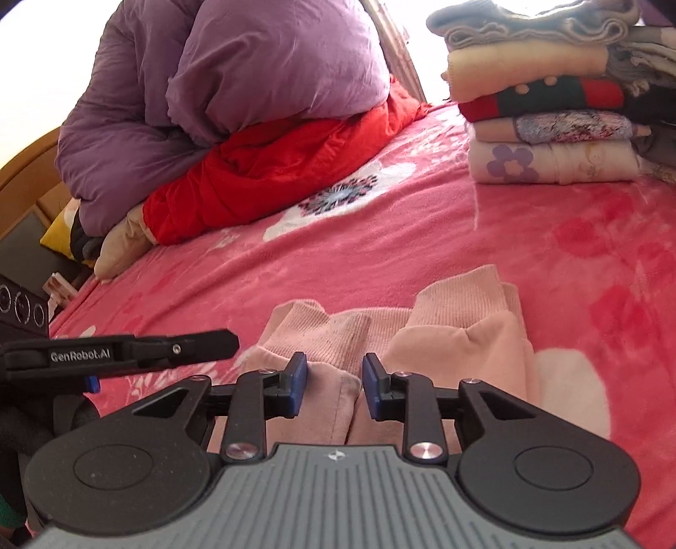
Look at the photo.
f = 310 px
[request] Give me the range from the camera to the purple duvet seen at (236, 80). Roughly is fine. Don't use digits.
[reply] Three hundred ninety-two millimetres.
[request] What is the depth value of the spot at (502, 179)? Roughly is fine. Don't use digits.
[reply] Two hundred eighty-six millimetres.
[request] Determine whether the spot at (385, 54) or the spot at (343, 100) is closer to the camera.
[reply] The spot at (343, 100).
[request] Which one is farther, camera-wise: the spot at (497, 410) or the spot at (195, 269)?
[reply] The spot at (195, 269).
[request] i need the depth for the spot at (236, 124)
Roughly is fine. Don't use digits.
[reply] Four hundred sixty-five millimetres.
[request] How far apart, point to point, are the spot at (236, 124) and the purple duvet seen at (236, 80)? Roughly is fine. Don't use digits.
[reply] Eighty-six millimetres.
[request] What is the direct line distance between the spot at (502, 179) and the spot at (313, 44)? Roughly is fine. Don't use digits.
[reply] Three hundred fifty-three millimetres.
